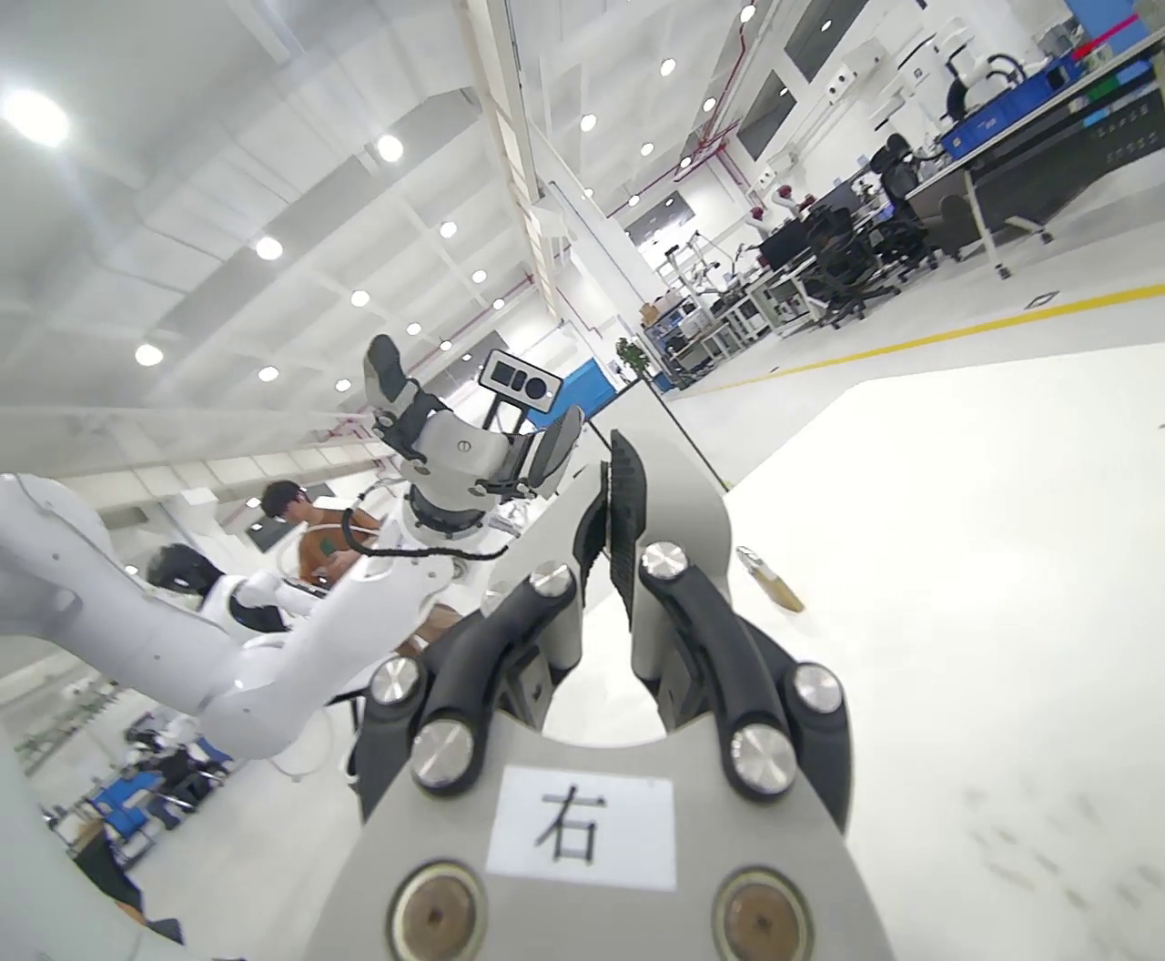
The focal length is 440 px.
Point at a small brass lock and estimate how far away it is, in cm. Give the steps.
Location: (770, 579)
Opposite edges: (740, 546), (796, 612)
Apparent size = √((796 - 740)² + (612 - 546)²) = 87 px
True size ≈ 6.7 cm
Distance from the camera = focal length × true size / apparent size = 440 × 6.7 / 87 = 33.9 cm
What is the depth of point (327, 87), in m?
2.840
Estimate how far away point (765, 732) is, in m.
0.062
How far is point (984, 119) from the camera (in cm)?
224.4
